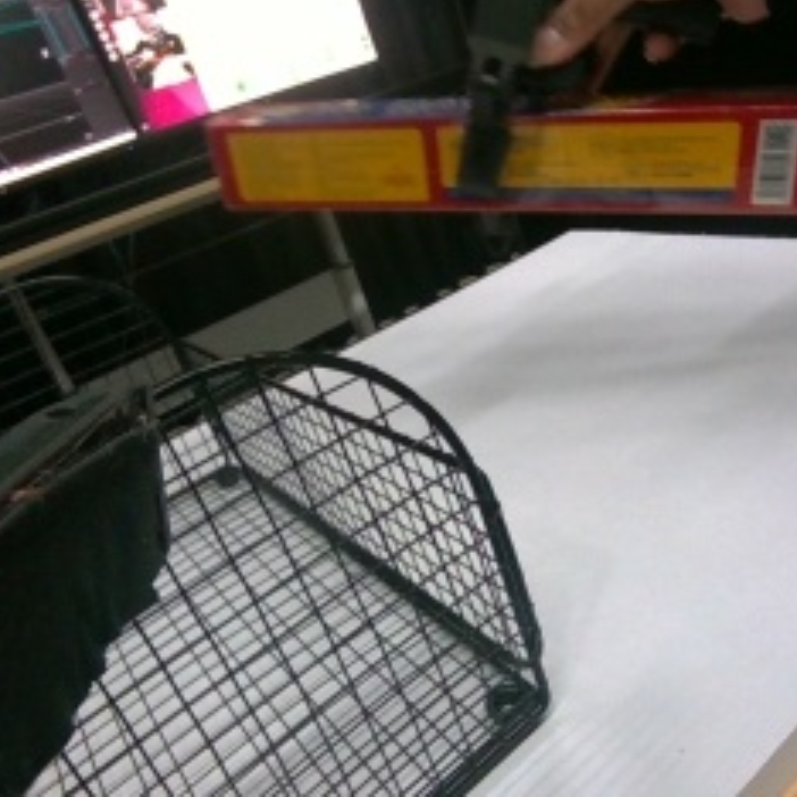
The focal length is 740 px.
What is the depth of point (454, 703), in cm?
27.0
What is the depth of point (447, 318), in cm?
66.9
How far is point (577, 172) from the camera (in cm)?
38.4
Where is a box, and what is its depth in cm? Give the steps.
Position in the image: (710, 151)
Edges: (521, 114), (521, 209)
Size in the image = 209 − 114 = 95 px
Actual size ≈ 4.9 cm
Depth = focal length × actual size ÷ size in the image = 740 × 4.9 ÷ 95 = 38.2 cm
